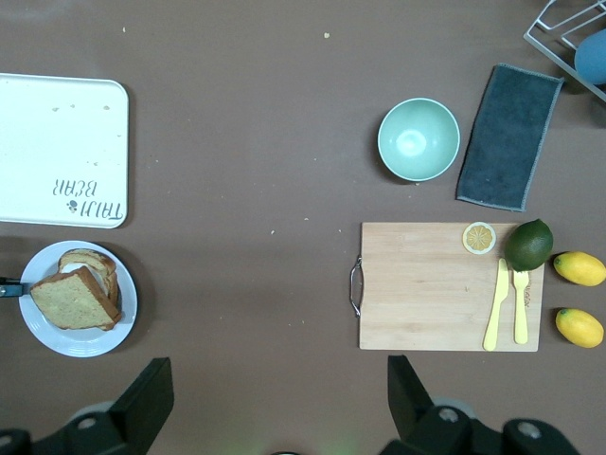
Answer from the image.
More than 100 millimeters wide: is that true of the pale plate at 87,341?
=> Yes
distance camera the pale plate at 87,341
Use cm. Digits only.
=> 68.3
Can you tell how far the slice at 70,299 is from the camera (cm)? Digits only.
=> 62.1
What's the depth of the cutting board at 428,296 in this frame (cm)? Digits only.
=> 66.1
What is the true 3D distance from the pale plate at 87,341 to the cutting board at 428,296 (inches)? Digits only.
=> 25.2
